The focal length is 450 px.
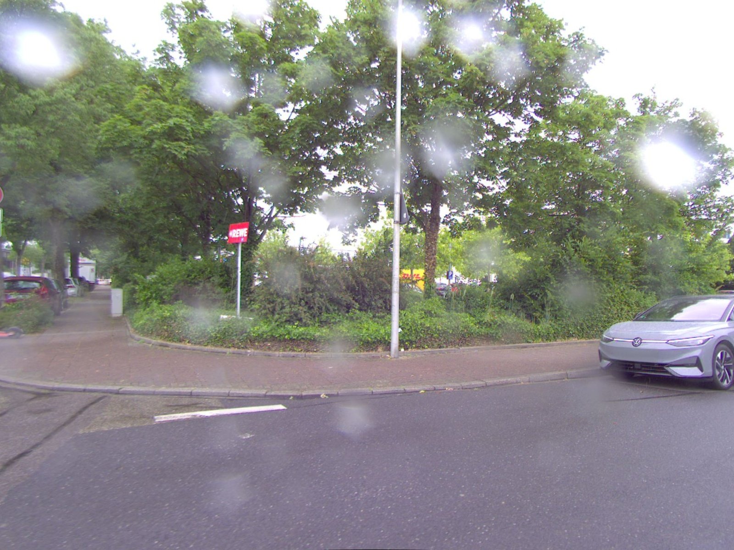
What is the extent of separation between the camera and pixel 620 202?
1425cm

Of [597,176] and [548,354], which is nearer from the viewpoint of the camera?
[548,354]

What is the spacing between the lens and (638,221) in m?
13.9

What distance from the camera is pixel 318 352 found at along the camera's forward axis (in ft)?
28.9

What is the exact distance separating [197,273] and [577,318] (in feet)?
37.1

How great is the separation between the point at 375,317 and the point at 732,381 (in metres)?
6.84

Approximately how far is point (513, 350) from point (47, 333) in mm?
10422

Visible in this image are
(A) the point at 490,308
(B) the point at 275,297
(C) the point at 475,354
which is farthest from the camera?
(A) the point at 490,308

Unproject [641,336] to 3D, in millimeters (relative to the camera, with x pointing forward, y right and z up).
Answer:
(7402, 4557, -990)

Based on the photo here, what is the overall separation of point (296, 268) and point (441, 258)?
23.6 metres

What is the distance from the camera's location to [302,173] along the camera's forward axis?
12804mm

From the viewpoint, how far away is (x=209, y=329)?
9.21 meters

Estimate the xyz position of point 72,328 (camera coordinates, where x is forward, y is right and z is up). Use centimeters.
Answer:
(1119, -718, -126)

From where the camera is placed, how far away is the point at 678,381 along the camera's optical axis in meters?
7.24

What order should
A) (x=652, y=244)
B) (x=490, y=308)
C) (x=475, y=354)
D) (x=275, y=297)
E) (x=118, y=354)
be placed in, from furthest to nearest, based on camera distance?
(x=652, y=244)
(x=490, y=308)
(x=275, y=297)
(x=475, y=354)
(x=118, y=354)

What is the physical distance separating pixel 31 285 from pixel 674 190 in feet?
68.4

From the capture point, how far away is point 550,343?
11.1m

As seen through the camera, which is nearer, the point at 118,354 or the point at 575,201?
the point at 118,354

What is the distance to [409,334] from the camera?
9.50 meters

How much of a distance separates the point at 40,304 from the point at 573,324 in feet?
48.5

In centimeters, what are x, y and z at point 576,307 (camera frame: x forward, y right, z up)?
(1218, 572, -85)

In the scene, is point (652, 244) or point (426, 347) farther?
point (652, 244)

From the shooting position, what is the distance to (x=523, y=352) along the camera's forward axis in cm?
952
